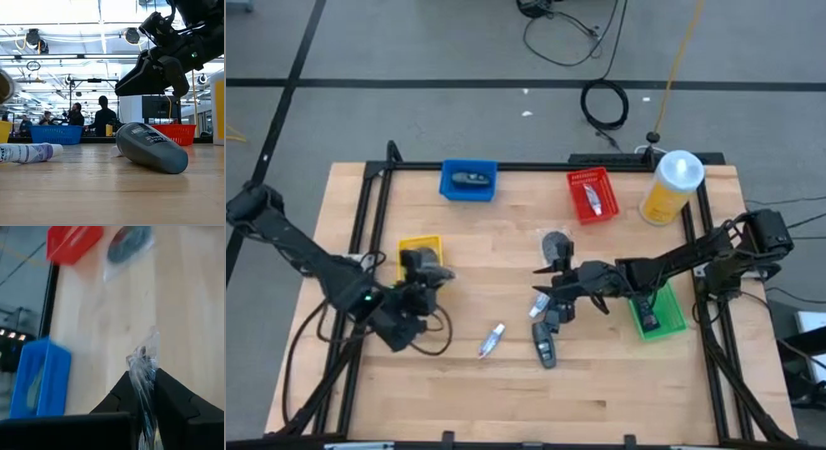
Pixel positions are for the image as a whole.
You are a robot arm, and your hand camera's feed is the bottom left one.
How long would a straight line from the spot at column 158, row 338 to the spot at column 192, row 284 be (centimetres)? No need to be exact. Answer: roughly 8 centimetres
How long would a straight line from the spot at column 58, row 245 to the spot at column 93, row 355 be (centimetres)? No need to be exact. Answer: roughly 33 centimetres
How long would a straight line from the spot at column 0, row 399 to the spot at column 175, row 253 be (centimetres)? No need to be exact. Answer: roughly 306 centimetres
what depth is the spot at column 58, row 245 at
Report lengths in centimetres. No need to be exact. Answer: roughly 53 centimetres
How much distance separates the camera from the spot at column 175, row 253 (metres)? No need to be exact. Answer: roughly 0.29 metres
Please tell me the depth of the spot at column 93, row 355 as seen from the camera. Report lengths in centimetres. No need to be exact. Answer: roughly 36 centimetres
